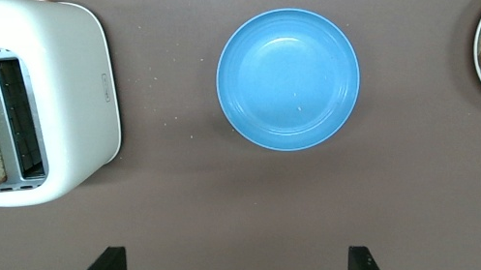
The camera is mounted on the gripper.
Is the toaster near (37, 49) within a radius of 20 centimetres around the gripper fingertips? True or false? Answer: False.
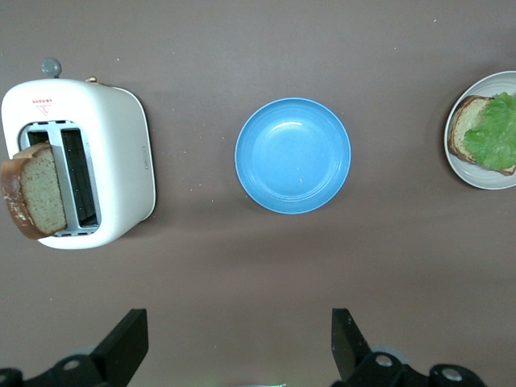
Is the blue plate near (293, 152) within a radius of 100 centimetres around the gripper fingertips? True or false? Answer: True.
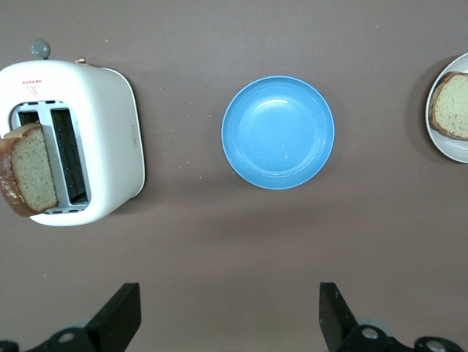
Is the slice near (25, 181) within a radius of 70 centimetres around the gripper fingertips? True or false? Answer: True.
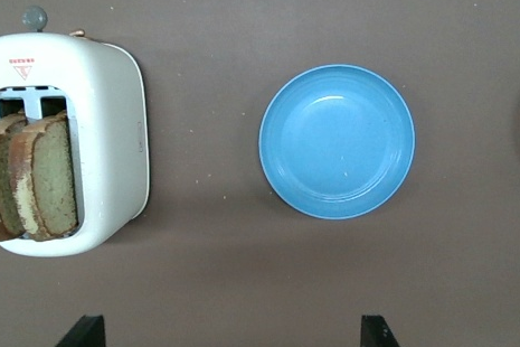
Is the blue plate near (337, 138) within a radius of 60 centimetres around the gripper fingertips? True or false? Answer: True.
